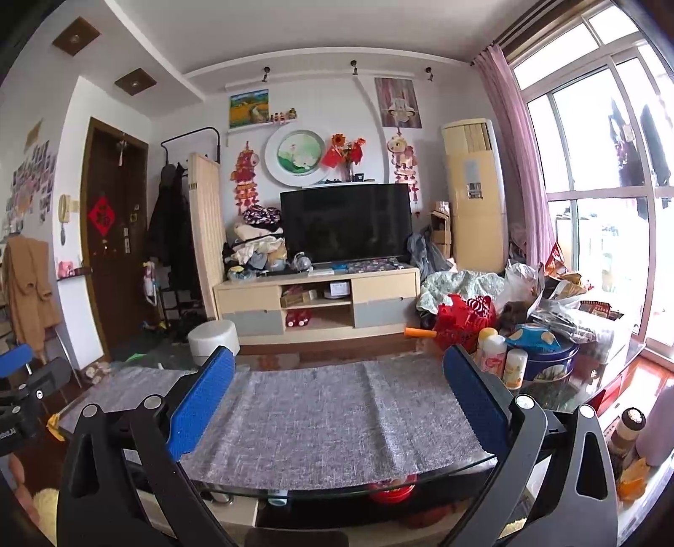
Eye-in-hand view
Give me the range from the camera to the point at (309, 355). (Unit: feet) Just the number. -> 5.5
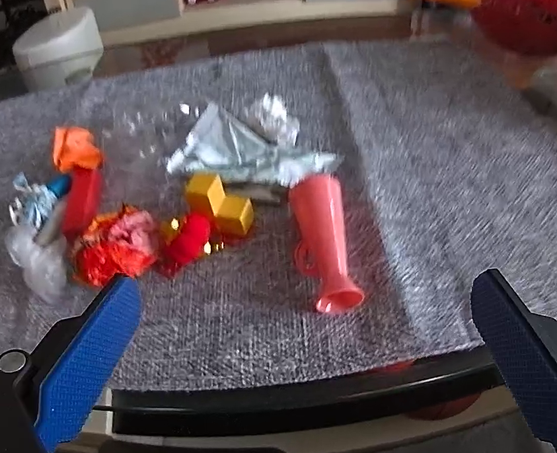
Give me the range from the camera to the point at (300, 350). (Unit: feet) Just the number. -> 0.8
